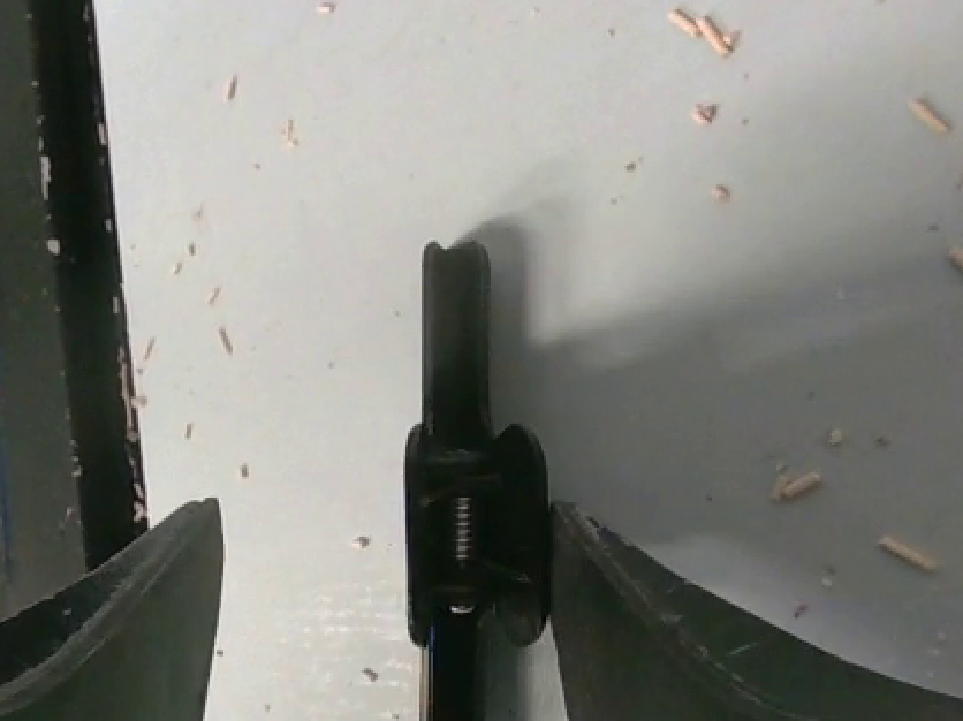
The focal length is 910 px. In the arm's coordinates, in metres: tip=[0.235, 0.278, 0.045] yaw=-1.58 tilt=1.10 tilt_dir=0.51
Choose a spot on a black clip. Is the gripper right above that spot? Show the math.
Black clip: at (466, 528)
Spot straight below the gripper: (451, 502)
Error right in the image ≈ 0.002 m
Error up in the image ≈ -0.004 m
Image right, in the arm's axes = (cos(yaw), sin(yaw)) = (cos(-1.58), sin(-1.58)) = (-0.009, -1.000)
Image up, in the arm's axes = (-sin(yaw), cos(yaw)) = (1.000, -0.009)
Move = error right * image right + error up * image up = 0.002 * (-0.009, -1.000) + (-0.004) * (1.000, -0.009) = (-0.004, -0.002) m
Target = tip + move = (0.235, 0.278) + (-0.004, -0.002) = (0.231, 0.276) m
Length of the move = sqrt((-0.004)^2 + (-0.002)^2) = 0.004 m
Lined up (within 0.02 m)? 0.004 < 0.02, so yes
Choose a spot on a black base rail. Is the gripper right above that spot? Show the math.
Black base rail: at (81, 208)
Spot straight below the gripper: (451, 502)
Error right in the image ≈ -0.188 m
Error up in the image ≈ 0.085 m
Image right, in the arm's axes = (cos(yaw), sin(yaw)) = (cos(-1.58), sin(-1.58)) = (-0.009, -1.000)
Image up, in the arm's axes = (-sin(yaw), cos(yaw)) = (1.000, -0.009)
Move = error right * image right + error up * image up = -0.188 * (-0.009, -1.000) + 0.085 * (1.000, -0.009) = (0.087, 0.187) m
Target = tip + move = (0.235, 0.278) + (0.087, 0.187) = (0.322, 0.465) m
Length of the move = sqrt(0.087^2 + 0.187^2) = 0.206 m
Lined up (within 0.02 m)? 0.206 >= 0.02, so no
